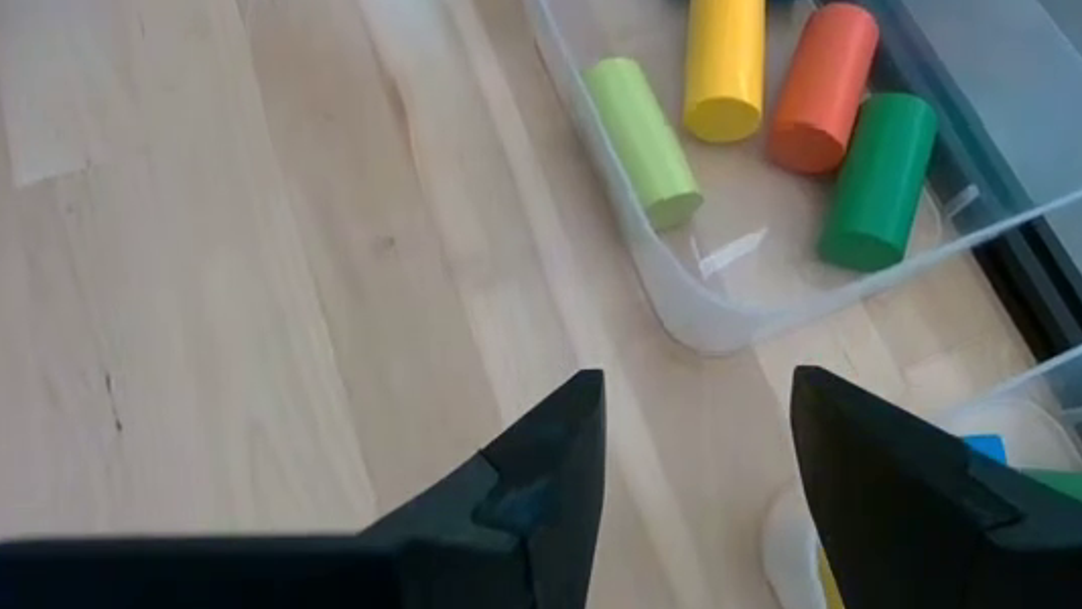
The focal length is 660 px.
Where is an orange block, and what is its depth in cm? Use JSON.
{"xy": [827, 74], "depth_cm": 24.9}
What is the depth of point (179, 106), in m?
0.264
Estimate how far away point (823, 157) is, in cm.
25.1
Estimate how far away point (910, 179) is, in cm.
23.5
